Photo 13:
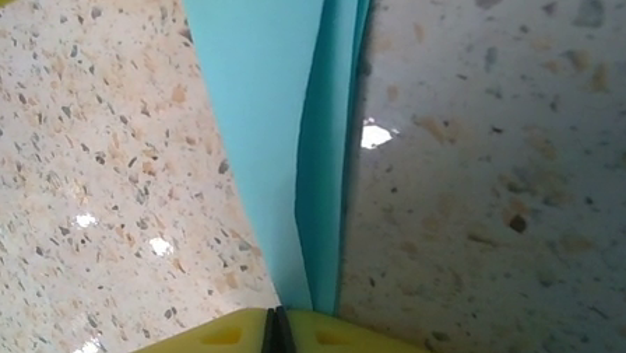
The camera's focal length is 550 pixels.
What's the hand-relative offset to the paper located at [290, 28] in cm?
0.1 right, 5.2 up and 0.4 forward
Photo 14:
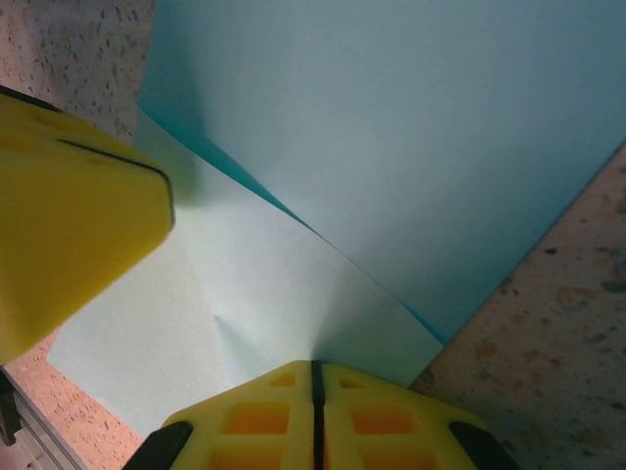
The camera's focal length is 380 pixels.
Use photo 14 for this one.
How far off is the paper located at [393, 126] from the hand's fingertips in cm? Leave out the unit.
6.2
